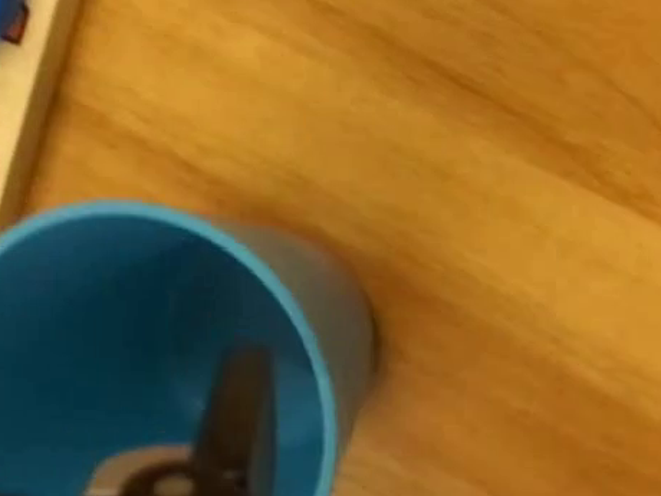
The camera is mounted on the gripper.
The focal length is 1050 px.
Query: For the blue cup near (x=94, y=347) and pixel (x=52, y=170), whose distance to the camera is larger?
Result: pixel (x=52, y=170)
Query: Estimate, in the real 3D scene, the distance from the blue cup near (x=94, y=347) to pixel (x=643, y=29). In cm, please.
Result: 14.2
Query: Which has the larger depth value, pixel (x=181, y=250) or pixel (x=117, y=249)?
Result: pixel (x=181, y=250)
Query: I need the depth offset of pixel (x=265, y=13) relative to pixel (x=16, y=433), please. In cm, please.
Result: 4.9
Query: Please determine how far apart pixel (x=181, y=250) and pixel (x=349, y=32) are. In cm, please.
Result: 6.7
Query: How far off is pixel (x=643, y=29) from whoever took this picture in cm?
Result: 23.5
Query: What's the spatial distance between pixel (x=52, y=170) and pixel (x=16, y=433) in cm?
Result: 8.9
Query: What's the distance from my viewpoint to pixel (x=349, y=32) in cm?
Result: 25.2
